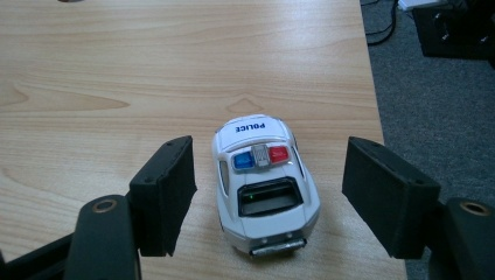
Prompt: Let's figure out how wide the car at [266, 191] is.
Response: Approximately 1.5 inches

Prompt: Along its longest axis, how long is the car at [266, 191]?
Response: Approximately 2.6 inches

